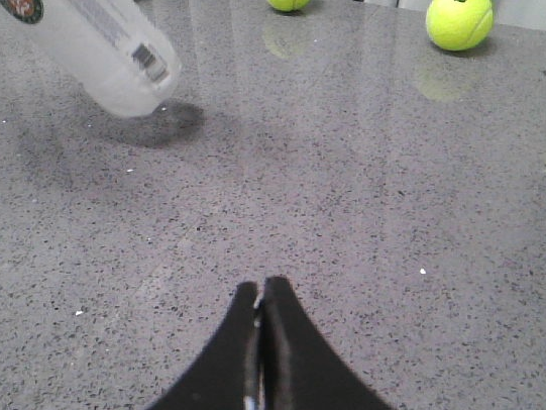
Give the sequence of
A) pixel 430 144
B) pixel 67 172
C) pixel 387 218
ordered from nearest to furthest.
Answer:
pixel 387 218 < pixel 67 172 < pixel 430 144

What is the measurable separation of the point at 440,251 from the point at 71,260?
0.240m

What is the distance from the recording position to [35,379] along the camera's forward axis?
26.3 centimetres

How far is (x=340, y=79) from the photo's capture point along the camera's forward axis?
0.499 m

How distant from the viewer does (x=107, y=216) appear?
0.352m

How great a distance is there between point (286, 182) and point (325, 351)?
0.986ft

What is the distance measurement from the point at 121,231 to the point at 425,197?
0.219 meters

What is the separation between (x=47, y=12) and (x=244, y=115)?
0.184m

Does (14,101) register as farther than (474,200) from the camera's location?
Yes

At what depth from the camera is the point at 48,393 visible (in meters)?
0.258

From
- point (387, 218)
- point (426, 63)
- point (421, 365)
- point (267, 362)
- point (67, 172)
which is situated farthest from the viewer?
point (426, 63)

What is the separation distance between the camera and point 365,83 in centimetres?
49.3

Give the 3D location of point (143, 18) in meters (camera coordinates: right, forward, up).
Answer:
(-0.092, 0.349, 0.133)

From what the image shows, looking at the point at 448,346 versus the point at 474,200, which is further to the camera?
the point at 474,200

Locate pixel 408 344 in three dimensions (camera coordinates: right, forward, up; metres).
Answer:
(0.074, 0.281, -0.077)

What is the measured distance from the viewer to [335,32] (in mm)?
580

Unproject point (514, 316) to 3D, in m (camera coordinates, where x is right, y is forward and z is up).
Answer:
(0.138, 0.295, -0.064)

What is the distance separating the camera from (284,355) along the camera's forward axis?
82 millimetres

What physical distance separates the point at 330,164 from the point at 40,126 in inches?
10.05

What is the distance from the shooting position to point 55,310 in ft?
0.965

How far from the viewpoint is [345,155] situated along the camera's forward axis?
0.406 m

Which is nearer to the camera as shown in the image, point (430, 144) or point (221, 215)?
point (221, 215)

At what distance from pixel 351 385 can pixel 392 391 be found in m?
0.206
